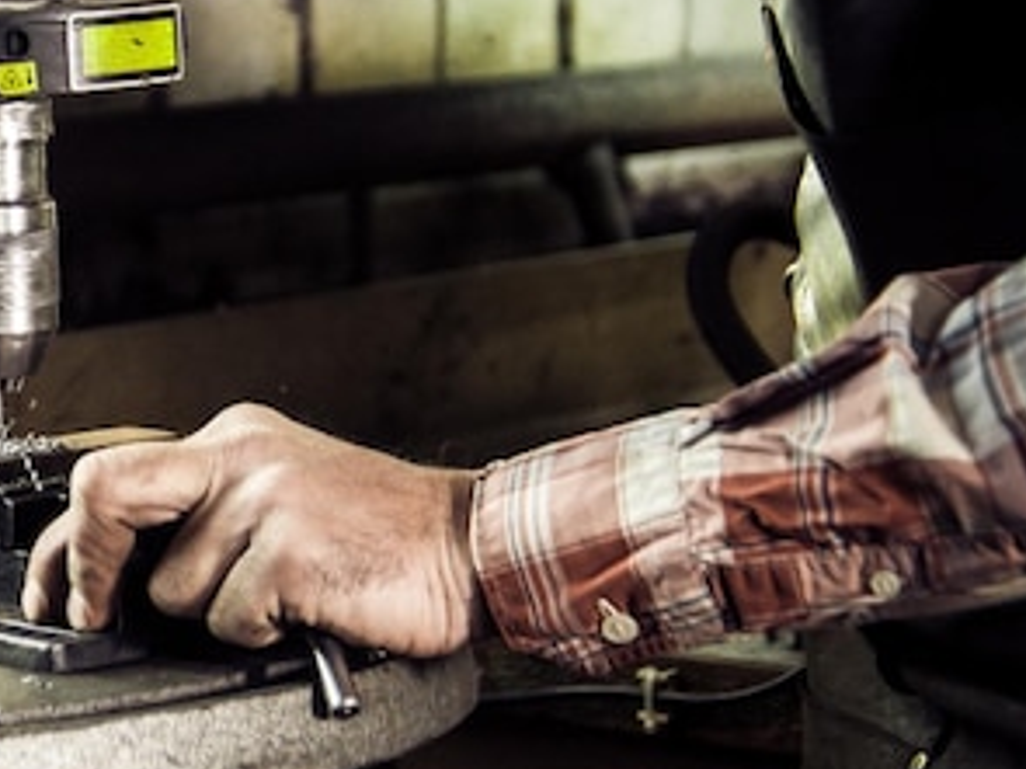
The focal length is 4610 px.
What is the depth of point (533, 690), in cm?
201.2
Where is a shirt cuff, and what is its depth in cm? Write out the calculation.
Pixel: (596, 548)
Edges: (568, 666), (631, 422)
Apparent span = sqrt((631 - 568)^2 + (666 - 422)^2) = 252 px
True span: about 7.8 cm
Distance = focal length * true span / apparent span = 4610 * 7.8 / 252 = 142.7 cm
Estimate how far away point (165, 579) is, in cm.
141.4
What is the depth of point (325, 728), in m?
1.380
